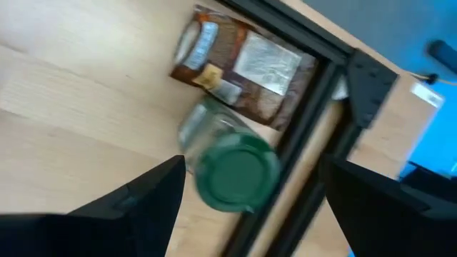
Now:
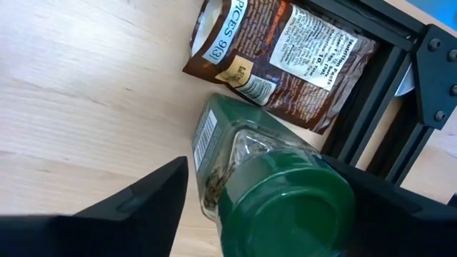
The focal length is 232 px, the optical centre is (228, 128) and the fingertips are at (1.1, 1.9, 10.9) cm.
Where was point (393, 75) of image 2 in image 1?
[329, 84]
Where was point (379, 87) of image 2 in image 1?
[319, 93]
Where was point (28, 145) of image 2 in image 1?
[41, 112]
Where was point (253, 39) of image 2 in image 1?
[221, 53]
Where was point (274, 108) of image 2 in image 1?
[239, 107]
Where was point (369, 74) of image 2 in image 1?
[312, 83]
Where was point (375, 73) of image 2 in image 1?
[316, 83]
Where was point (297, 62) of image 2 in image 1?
[255, 72]
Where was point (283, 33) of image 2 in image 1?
[243, 50]
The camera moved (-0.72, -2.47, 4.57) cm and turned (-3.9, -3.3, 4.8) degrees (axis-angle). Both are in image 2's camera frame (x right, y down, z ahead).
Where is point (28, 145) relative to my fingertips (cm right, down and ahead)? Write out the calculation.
Match in image 1: (41, 112)
Lens distortion: small
Without the rotation = (41, 112) rotated by (3.9, 3.3, -4.8) degrees = (60, 112)
Parallax in y = 112 - 145 = -33 px
Pixels from centre = 112 - 128 = -16 px
Depth = (focal length * move down - pixels from centre * move ahead) / parallax = (232 * (-2.47) - (-16) * 4.57) / (-33) = (-573.04 - (-73.12)) / (-33) = -499.92 / (-33) = 15.1 cm
Right of the camera: about -13.2 cm
Down from the camera: about 1.1 cm
Offset = (right, down, depth) - fingertips = (-13.2, 1.1, 15.1) - (1.1, 1.9, 10.9) = (-14.3, -0.8, 4.2) cm
Between the fingers? no
